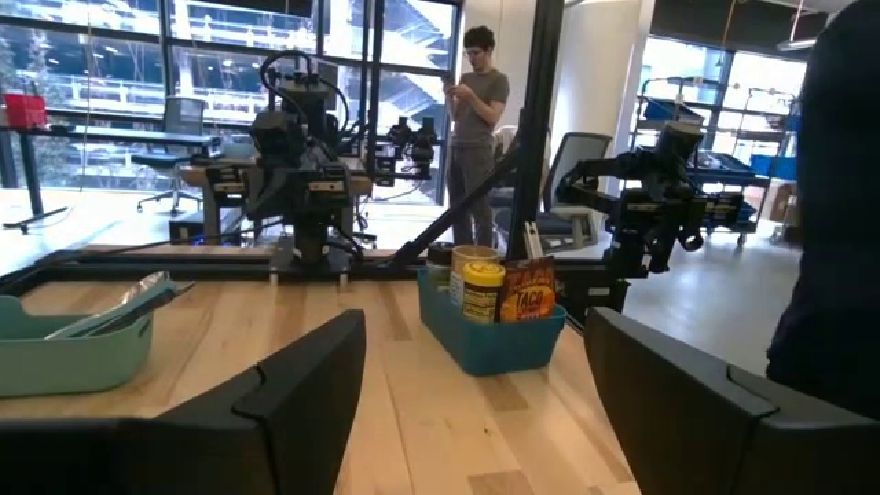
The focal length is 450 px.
how far is the orange packet in front of gripper along the direction its pointing
No need to be exact.
Answer: 14 in
How far across, left or right, is the orange packet from the jaws? No need to be exact.
Answer: 3 in to the right
gap between jaw tips and the blue bin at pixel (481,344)? No need to be exact.
Answer: 14 in
I need the approach-axis distance from the fingertips to the cans. No need to be exact.
Answer: 13 in
